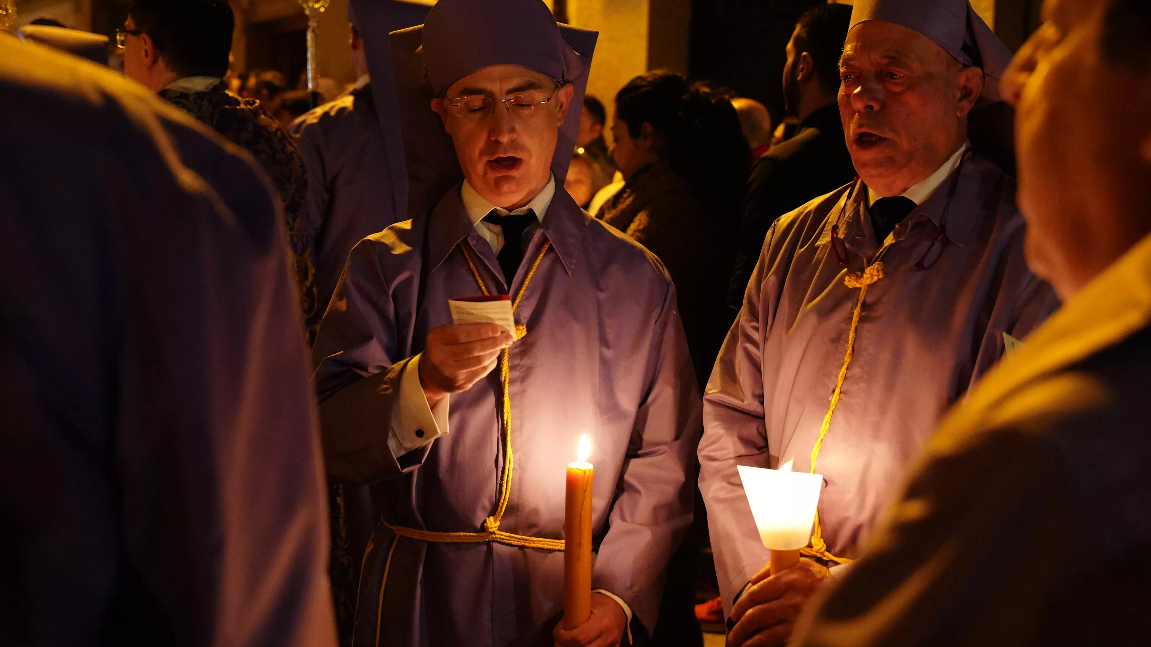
So how long's the white shirt cuff near 414,414? Answer in m. No need to be exact. -> 0.1
The purple hooded cap near 475,49 less wide than 0.1 m? -> no
